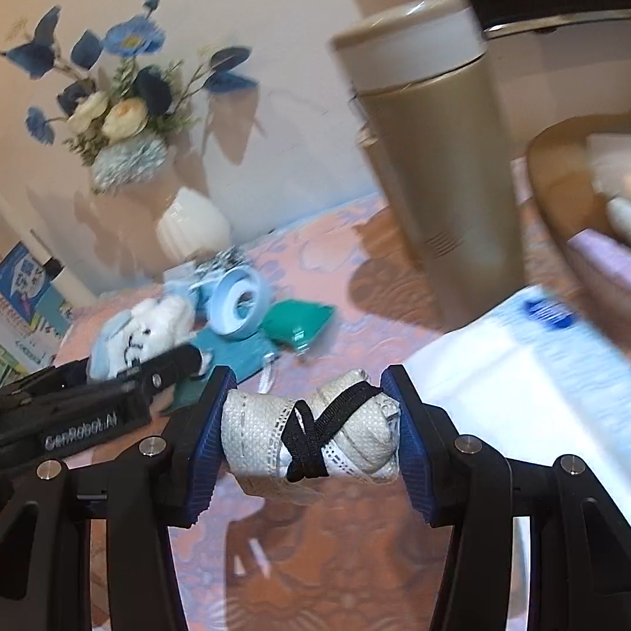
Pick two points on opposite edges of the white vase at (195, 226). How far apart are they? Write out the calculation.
Actual size ≈ 8.8 cm
Opposite edges: (165, 253), (217, 207)
Size in the image = √((217 - 165)² + (253 - 207)²) = 69 px
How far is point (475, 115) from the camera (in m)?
0.14
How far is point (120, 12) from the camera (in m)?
0.31
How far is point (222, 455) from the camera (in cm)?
9.4
